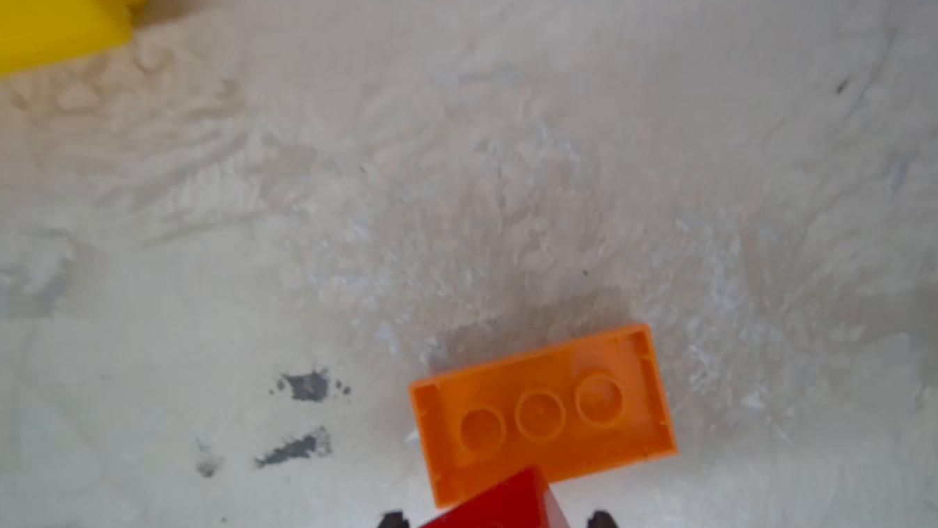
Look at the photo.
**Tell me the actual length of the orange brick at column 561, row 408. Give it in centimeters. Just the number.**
6.4

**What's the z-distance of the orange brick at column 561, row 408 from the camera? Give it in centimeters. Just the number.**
12.3

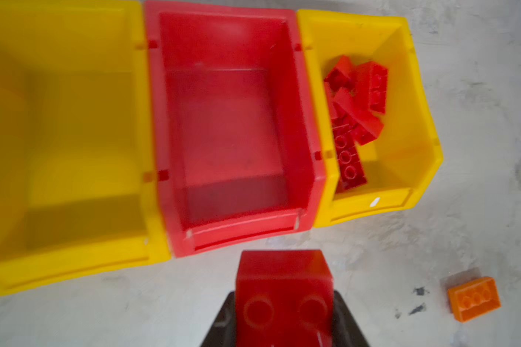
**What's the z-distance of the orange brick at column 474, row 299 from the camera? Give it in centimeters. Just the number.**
29.4

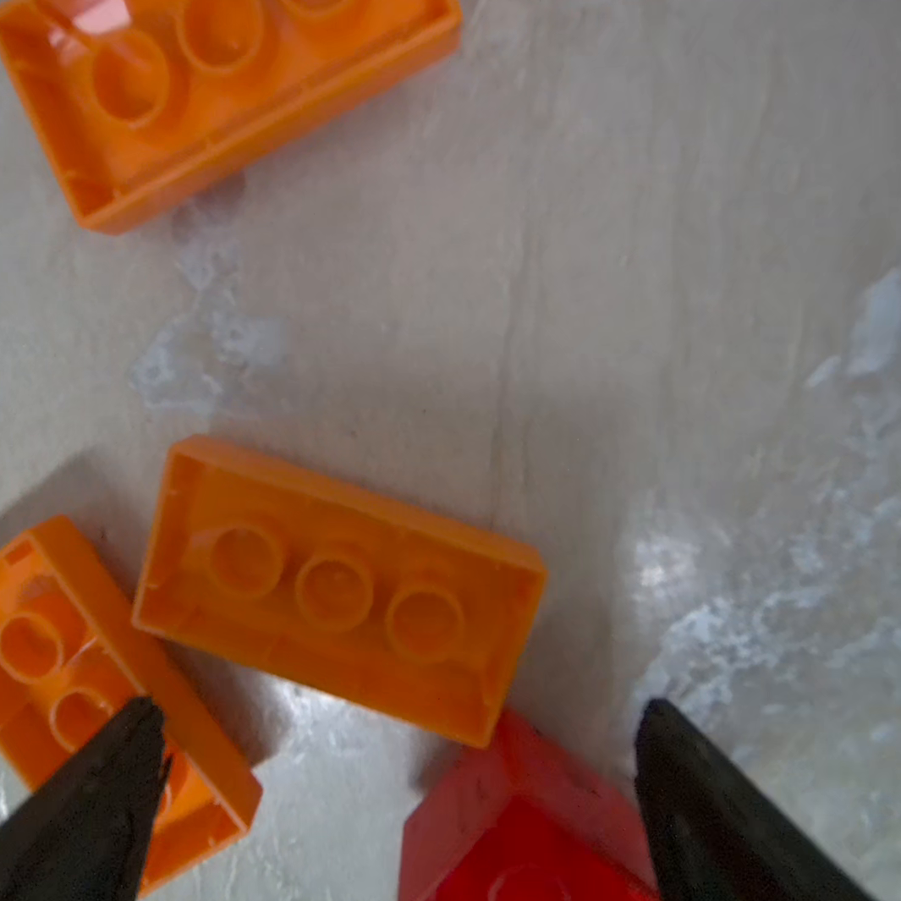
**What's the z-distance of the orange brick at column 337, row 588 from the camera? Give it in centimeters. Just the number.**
9.7

